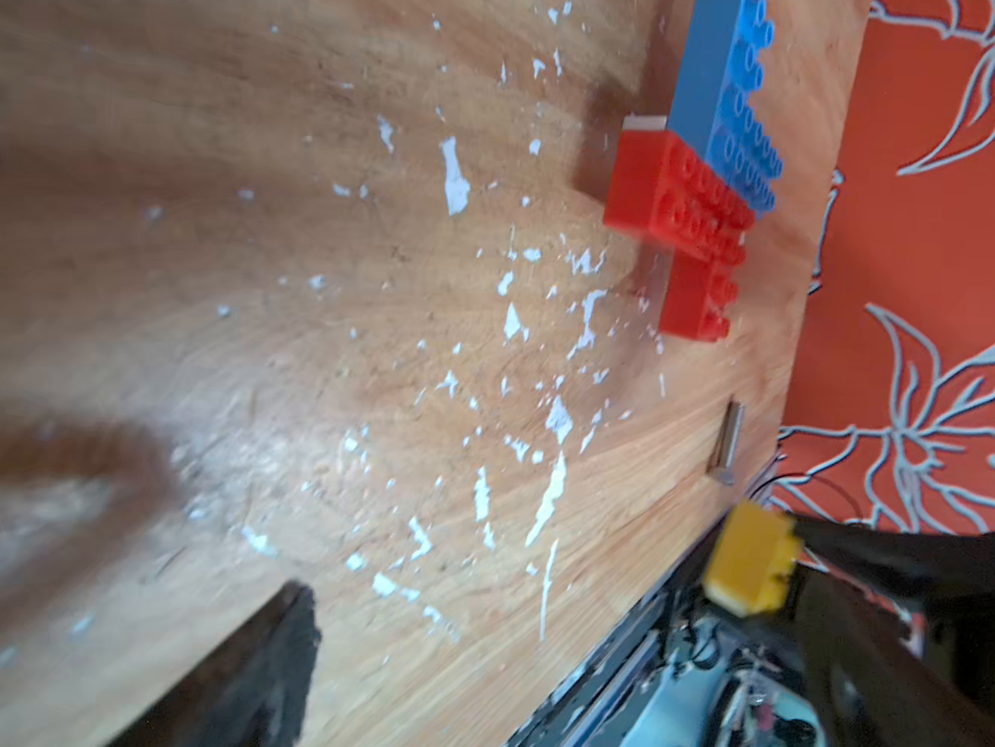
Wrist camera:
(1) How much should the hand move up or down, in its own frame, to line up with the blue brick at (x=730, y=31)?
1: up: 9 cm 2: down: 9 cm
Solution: 1
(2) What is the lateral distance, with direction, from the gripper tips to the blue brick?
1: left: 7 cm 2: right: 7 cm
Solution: 2
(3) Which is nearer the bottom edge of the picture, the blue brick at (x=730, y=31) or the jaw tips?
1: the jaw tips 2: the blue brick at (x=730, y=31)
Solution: 1
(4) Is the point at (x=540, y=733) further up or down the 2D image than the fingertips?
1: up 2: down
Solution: 2
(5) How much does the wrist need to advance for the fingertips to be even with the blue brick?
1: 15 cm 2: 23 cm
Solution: 1
